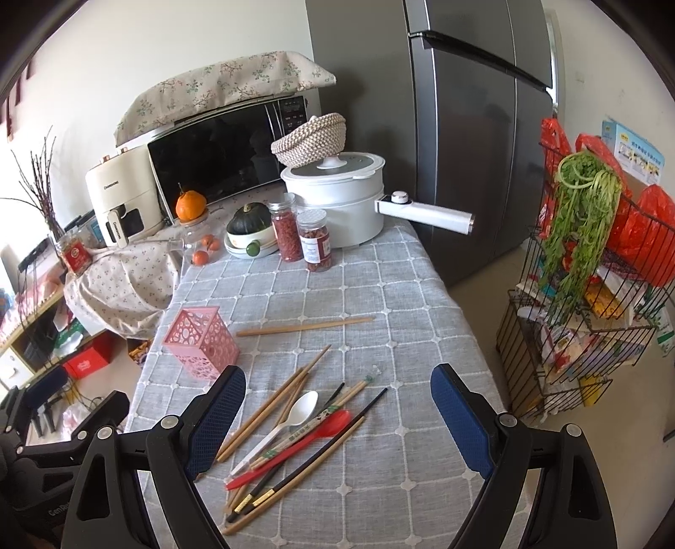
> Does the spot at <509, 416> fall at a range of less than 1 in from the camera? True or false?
false
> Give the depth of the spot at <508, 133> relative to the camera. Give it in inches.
22.6
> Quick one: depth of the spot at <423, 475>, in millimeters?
232
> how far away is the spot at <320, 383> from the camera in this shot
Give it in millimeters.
351
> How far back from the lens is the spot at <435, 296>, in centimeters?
44.2
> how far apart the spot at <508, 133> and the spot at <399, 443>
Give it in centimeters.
89.1
